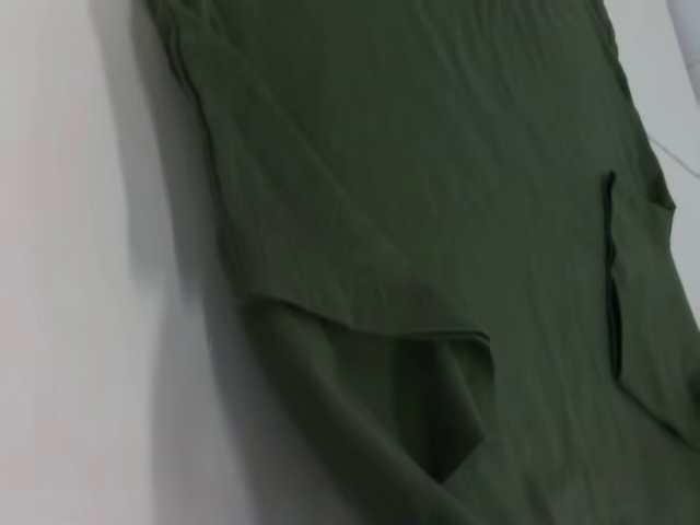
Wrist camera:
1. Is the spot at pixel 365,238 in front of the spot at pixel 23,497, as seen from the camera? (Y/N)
N
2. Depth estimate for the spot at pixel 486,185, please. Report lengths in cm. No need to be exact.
36cm
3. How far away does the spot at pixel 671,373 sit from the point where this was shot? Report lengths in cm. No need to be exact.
48cm
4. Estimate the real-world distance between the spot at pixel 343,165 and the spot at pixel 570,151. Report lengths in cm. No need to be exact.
26cm
